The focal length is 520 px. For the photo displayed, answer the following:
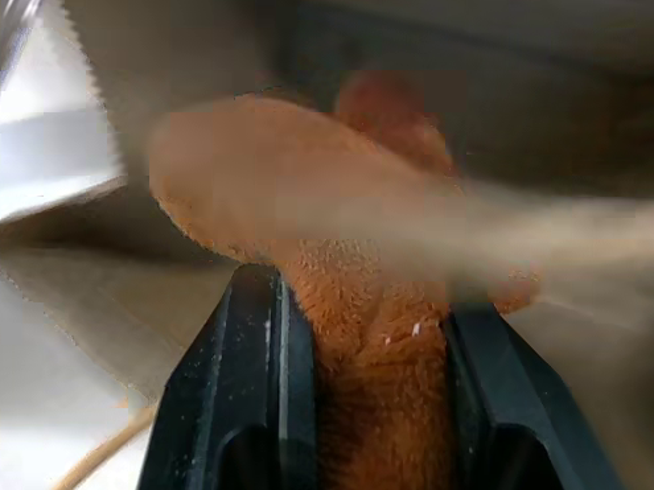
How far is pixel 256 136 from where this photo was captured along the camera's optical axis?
0.090m

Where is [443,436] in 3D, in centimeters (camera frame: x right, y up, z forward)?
(1.4, -2.3, 6.5)

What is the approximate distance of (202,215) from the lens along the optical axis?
86 millimetres

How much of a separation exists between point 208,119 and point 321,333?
0.049 m

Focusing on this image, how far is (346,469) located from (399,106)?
71 mm

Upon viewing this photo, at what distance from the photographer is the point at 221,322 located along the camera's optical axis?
6.8cm

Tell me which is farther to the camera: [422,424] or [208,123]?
[208,123]

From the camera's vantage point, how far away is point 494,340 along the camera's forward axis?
68mm

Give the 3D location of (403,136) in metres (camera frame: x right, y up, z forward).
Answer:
(0.014, 0.020, 0.097)

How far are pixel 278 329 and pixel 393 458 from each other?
0.021 m

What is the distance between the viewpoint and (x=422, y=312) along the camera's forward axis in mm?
69

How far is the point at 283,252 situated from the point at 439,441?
0.032 m

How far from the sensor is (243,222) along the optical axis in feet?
0.266

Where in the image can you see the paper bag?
(615, 74)

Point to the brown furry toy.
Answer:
(324,205)

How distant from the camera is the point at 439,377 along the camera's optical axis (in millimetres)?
67

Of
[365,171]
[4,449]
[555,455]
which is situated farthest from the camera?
[4,449]

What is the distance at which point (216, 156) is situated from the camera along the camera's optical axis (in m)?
0.089

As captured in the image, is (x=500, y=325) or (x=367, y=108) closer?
(x=500, y=325)
